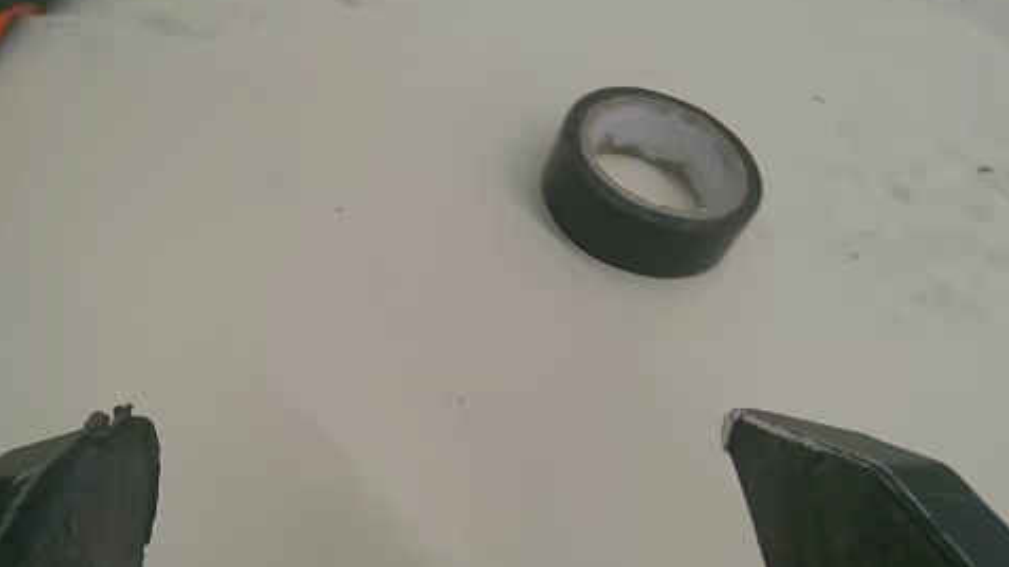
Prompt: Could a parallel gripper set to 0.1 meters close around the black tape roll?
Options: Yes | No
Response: Yes

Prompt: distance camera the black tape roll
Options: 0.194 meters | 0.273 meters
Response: 0.194 meters

